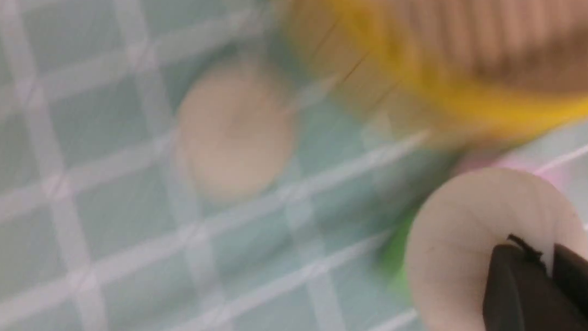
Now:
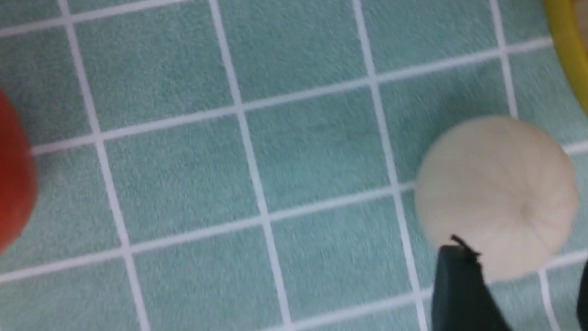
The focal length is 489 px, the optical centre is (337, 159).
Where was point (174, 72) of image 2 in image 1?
out of view
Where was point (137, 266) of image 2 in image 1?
out of view
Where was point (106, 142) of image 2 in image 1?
out of view
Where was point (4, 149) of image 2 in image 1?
out of view
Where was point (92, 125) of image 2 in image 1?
out of view
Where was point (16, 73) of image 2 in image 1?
out of view
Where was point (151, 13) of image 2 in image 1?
out of view
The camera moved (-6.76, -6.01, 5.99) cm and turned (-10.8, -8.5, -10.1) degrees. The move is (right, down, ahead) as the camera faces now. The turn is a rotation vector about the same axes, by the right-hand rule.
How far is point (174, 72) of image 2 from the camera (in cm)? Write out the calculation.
Same point in image 1: out of view, so can't triangulate
Depth by eye ≈ 16.6 cm
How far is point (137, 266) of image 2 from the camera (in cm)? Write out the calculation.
Same point in image 1: out of view, so can't triangulate
Depth by eye ≈ 16.8 cm
